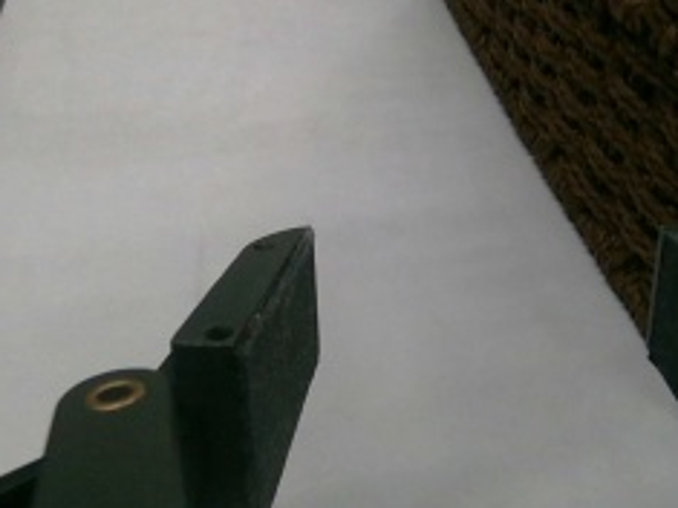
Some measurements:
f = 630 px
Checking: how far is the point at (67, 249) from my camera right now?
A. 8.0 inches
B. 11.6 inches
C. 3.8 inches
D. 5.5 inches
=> A
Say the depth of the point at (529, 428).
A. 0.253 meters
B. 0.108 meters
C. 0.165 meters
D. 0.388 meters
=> C
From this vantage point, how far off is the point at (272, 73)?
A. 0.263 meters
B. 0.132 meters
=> A
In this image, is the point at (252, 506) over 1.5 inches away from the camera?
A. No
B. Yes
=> B
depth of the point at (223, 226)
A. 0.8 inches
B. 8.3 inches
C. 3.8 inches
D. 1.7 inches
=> B
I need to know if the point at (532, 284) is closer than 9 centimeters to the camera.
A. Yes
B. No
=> B
